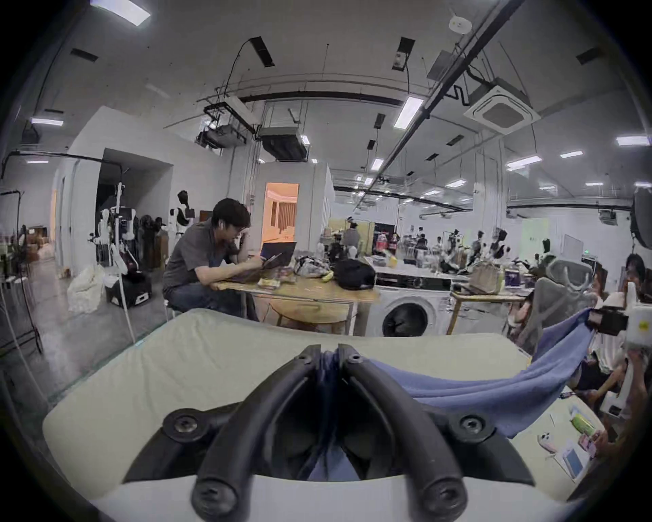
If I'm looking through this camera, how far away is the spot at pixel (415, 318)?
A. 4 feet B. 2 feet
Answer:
A. 4 feet
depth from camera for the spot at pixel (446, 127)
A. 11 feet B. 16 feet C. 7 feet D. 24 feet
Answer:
B. 16 feet
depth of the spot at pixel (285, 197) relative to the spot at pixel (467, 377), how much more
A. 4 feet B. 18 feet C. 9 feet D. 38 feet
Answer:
B. 18 feet
